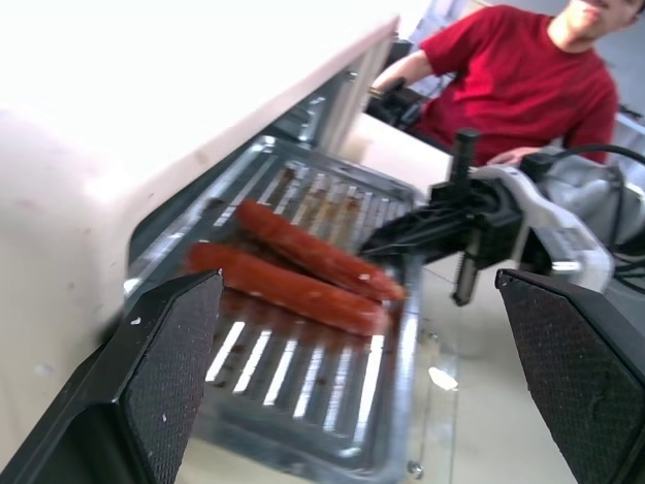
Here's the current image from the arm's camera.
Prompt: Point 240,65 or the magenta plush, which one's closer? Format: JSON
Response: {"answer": null}

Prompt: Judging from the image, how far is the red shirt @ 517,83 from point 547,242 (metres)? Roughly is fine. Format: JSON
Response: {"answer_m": 1.01}

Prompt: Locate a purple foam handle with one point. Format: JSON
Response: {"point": null}

